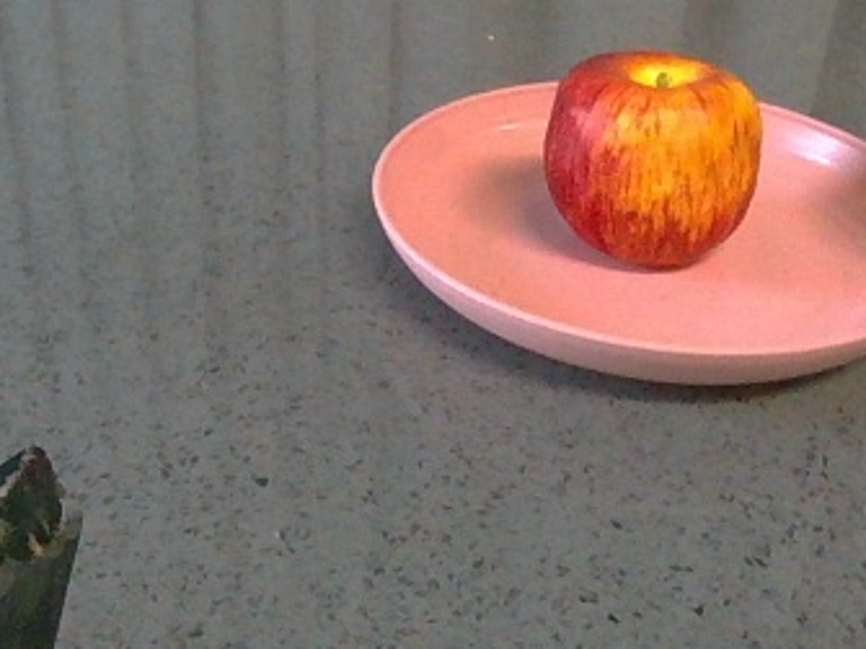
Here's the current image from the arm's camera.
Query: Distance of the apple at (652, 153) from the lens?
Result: 31.8 centimeters
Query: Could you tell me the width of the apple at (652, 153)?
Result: 6.8 centimeters
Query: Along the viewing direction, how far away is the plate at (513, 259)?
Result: 35.8 centimeters
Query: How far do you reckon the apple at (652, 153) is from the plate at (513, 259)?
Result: 6.5 centimeters
